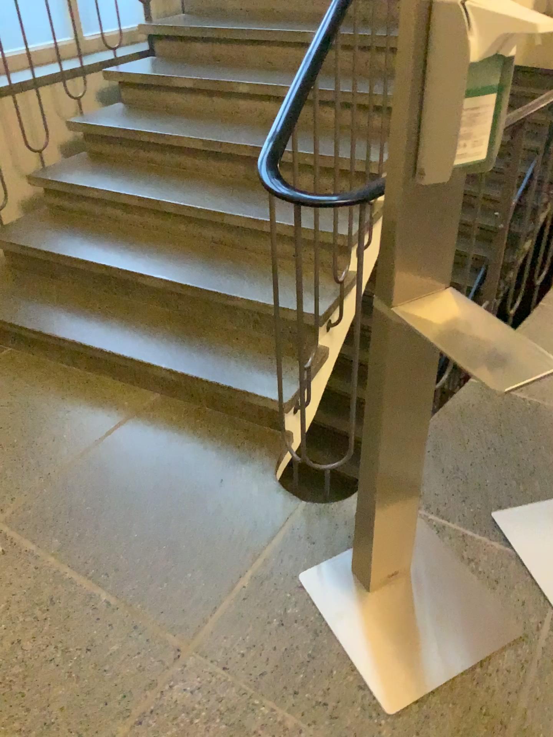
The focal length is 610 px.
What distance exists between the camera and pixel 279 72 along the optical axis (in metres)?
2.80

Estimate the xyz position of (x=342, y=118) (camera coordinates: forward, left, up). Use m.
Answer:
(2.50, -0.28, 0.99)

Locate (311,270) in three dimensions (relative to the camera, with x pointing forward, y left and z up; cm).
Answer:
(226, -13, 33)

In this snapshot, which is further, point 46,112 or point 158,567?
point 46,112

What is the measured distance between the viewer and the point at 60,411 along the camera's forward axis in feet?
7.09

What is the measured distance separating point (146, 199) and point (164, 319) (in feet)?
1.94

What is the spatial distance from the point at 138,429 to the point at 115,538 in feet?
1.50

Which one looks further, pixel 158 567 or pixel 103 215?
pixel 103 215

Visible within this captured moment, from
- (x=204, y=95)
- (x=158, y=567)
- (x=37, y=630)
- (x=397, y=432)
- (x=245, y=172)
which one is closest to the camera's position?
(x=397, y=432)

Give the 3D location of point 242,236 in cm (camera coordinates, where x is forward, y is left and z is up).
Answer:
(247, 13, 50)

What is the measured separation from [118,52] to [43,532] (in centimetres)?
277

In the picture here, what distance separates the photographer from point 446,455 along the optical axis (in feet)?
6.29

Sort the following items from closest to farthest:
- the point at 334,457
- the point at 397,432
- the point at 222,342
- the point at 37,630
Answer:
the point at 397,432, the point at 37,630, the point at 334,457, the point at 222,342

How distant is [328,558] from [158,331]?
108 cm

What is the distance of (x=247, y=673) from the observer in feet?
4.54

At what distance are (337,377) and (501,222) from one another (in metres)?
0.74

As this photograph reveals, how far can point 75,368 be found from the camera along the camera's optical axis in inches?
93.0

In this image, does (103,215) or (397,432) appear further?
(103,215)

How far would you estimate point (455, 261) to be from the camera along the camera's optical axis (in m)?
2.11

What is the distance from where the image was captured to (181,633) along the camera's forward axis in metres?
1.47

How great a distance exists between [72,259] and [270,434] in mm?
1162

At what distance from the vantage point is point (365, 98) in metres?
2.45

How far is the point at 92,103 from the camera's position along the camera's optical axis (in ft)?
11.0
